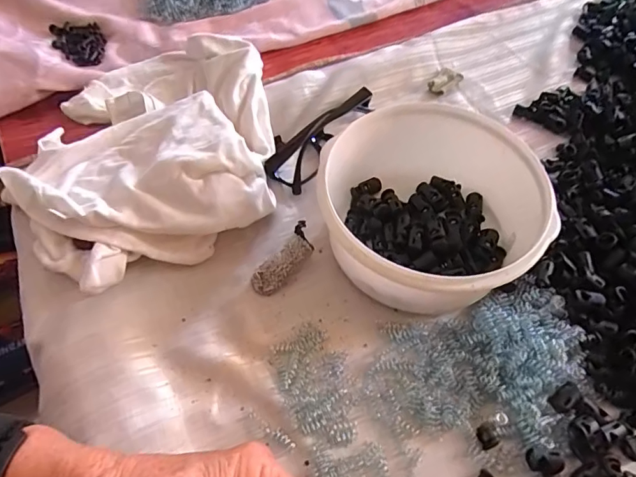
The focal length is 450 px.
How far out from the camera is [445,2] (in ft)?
1.83

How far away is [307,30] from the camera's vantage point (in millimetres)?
523

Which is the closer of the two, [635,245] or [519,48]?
[635,245]

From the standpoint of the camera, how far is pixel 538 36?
0.52 metres

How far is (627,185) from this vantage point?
369 millimetres

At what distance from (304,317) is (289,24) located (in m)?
0.37

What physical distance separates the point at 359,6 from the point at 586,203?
36.6 cm

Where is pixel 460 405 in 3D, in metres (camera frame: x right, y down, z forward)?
(0.094, 0.110, 0.294)

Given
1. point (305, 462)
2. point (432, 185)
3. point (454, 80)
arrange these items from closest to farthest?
1. point (305, 462)
2. point (432, 185)
3. point (454, 80)

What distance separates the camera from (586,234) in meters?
0.34

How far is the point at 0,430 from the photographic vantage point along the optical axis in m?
0.22

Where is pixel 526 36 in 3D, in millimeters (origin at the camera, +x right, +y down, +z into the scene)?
(244, -237, 521)

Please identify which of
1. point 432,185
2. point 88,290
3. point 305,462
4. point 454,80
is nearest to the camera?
point 305,462

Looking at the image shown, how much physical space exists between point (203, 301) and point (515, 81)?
393 millimetres

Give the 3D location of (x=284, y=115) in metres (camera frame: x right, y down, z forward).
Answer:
(-0.033, -0.120, 0.436)

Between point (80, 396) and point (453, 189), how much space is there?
1.060ft

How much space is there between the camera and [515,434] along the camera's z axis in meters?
0.29

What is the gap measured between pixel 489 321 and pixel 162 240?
0.829 ft

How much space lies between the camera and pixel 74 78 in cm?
47.4

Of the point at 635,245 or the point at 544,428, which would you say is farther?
the point at 635,245

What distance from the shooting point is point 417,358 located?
1.032 feet

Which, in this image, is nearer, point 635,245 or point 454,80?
point 635,245
